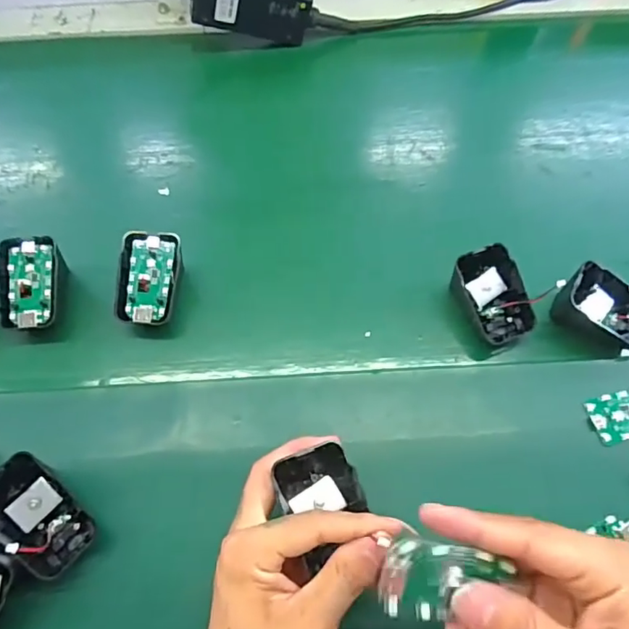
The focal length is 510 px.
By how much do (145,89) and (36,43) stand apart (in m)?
0.13

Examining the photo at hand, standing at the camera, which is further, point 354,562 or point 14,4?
point 14,4

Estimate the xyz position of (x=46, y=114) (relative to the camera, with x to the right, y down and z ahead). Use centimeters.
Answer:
(-26.3, -19.5, 50.8)

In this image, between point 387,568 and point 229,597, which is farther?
point 229,597

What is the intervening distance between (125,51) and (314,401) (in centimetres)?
44.0

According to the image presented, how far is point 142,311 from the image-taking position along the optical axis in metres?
0.38

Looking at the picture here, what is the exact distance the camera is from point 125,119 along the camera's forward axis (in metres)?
0.52

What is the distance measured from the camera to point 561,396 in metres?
0.36

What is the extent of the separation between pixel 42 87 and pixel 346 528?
51.9 centimetres

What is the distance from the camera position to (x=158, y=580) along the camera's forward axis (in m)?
0.34

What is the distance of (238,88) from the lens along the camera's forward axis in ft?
1.84

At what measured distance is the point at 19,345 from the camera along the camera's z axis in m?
0.40

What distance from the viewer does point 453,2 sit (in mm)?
578

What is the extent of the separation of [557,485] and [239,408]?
21.6cm

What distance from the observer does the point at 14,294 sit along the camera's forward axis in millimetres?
383

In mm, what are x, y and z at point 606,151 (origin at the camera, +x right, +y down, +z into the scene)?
(270, -151, 476)

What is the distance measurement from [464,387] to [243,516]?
0.18m

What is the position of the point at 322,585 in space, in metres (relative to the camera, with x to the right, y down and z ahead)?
(0.004, 0.128, 0.242)

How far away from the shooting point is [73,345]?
0.40m

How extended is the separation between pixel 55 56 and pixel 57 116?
84 mm

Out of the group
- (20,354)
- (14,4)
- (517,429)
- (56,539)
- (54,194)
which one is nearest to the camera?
(56,539)

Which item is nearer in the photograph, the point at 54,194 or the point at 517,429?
the point at 517,429

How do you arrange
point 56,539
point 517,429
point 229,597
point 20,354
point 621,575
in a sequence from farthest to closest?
point 20,354 > point 517,429 > point 56,539 > point 229,597 > point 621,575
